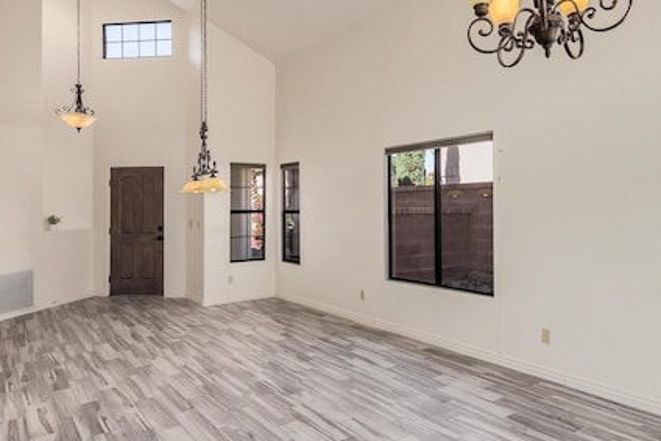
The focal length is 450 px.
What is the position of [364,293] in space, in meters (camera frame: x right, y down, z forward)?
(0.44, 0.94, 5.77)

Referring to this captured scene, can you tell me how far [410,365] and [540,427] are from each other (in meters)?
1.41

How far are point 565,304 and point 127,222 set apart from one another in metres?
6.80

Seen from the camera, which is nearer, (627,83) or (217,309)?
(627,83)

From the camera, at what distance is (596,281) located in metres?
3.41

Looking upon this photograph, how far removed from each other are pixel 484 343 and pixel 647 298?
5.03 feet

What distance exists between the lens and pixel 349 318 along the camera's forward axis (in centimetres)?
599

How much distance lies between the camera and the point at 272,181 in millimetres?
7443

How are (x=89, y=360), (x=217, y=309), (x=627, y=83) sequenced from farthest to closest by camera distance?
(x=217, y=309) → (x=89, y=360) → (x=627, y=83)

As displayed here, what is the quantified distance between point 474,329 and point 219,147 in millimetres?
4579

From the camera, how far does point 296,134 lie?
6958mm

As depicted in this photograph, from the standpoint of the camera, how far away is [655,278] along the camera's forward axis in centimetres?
308

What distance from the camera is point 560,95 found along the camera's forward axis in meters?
3.57

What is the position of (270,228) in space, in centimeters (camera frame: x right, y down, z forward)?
(-96, 12, 743)

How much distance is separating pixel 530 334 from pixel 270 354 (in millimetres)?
2522

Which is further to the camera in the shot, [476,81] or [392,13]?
[392,13]

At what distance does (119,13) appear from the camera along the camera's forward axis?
767cm

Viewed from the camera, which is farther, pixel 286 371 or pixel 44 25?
pixel 44 25

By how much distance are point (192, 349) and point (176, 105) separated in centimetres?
439

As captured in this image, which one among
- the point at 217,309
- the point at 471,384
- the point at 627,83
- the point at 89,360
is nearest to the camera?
the point at 627,83

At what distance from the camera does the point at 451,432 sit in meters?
2.97

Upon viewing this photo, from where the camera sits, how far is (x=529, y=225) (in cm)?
384

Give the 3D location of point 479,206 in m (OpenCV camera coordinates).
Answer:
(1.48, -0.14, 4.36)
